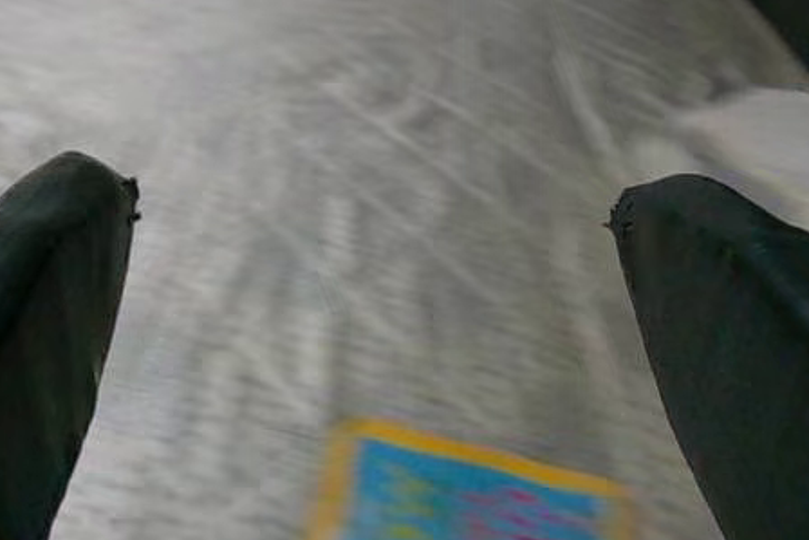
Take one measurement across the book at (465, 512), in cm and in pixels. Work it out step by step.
Real size ≈ 19.5 cm
Edge pixels: (313, 512), (623, 512)
Apparent size = 623 - 313 = 310 px
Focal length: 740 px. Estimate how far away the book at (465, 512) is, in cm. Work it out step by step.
Depth = focal length · real size / apparent size = 740 · 19.5 / 310 = 46.5 cm
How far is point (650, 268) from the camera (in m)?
0.10
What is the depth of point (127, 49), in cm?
85.5
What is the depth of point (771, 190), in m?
0.53
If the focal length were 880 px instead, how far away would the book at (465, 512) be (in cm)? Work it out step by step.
Depth = focal length · real size / apparent size = 880 · 19.5 / 310 = 55.4 cm
